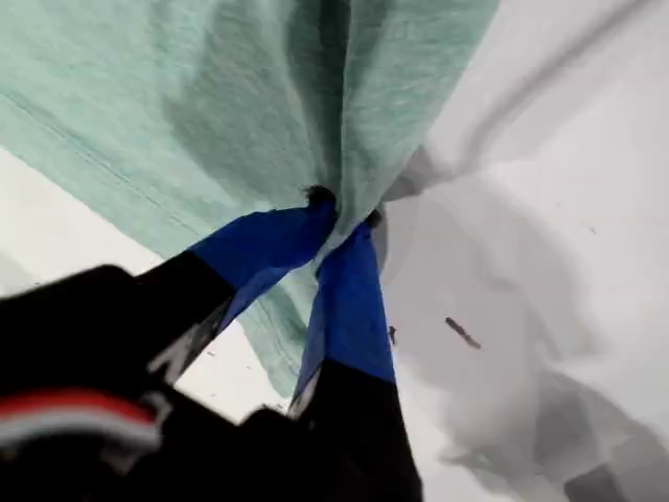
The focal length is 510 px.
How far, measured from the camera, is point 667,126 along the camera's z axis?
0.329ft

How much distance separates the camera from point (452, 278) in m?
0.14

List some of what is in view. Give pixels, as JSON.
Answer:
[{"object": "tshirt", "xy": [262, 94]}]

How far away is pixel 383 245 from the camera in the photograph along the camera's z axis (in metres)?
0.15

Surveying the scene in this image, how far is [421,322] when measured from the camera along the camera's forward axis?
16.2 cm
